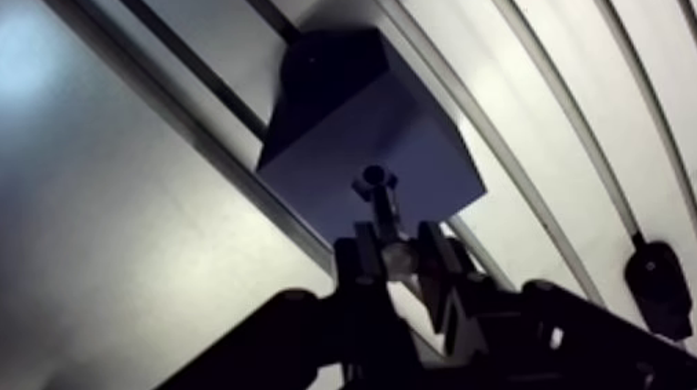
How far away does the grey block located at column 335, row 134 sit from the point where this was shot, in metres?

I'd say 0.219 metres.

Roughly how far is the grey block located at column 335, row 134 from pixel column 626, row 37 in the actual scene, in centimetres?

roughly 19.1 centimetres

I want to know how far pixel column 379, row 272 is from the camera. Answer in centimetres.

Its depth is about 14.3 centimetres.

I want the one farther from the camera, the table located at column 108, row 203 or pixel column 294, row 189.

The table located at column 108, row 203 is the more distant one.

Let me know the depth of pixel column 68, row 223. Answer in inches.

12.3 inches or so.

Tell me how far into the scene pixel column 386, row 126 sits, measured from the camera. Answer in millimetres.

It's 217 millimetres away.

